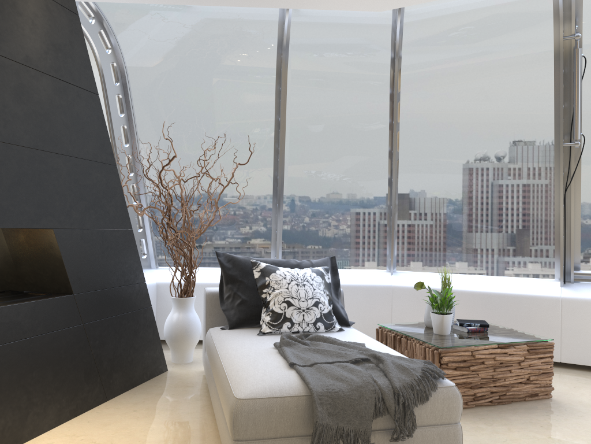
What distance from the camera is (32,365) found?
2.81m

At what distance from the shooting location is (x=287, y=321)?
11.6 feet

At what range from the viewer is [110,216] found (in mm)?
3464

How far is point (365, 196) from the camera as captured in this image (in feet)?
18.2

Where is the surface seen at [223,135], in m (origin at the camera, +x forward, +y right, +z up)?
(5.29, -0.75, 0.89)

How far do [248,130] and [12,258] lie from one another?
9.02 feet

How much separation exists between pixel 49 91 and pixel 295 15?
2.57 metres

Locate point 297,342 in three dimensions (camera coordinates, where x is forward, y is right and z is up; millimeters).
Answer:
(3048, 12, -717)

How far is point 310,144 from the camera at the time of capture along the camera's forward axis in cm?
536

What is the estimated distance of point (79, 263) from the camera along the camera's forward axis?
3.17 m

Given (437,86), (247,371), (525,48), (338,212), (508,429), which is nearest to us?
(247,371)

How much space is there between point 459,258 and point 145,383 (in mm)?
3347

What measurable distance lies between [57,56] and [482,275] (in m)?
4.35

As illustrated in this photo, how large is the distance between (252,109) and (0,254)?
9.45 feet

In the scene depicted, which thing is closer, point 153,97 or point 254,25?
point 254,25

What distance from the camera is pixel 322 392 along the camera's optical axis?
7.66 feet

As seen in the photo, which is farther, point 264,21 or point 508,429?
point 264,21

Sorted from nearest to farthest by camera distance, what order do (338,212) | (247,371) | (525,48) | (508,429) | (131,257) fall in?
1. (247,371)
2. (508,429)
3. (131,257)
4. (525,48)
5. (338,212)

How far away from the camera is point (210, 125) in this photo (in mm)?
5255

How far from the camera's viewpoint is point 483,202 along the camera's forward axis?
5.13 metres

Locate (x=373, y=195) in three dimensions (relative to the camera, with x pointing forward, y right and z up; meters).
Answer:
(5.55, 0.84, 0.29)

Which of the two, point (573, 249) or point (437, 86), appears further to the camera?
point (437, 86)

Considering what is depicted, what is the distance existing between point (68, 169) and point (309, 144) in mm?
2784
